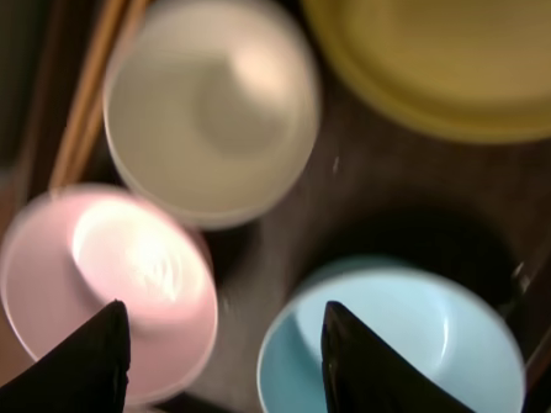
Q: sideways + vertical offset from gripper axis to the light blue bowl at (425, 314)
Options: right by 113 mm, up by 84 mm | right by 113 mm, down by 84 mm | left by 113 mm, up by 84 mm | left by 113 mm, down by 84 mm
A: right by 113 mm, down by 84 mm
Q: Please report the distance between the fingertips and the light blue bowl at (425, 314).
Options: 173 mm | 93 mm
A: 173 mm
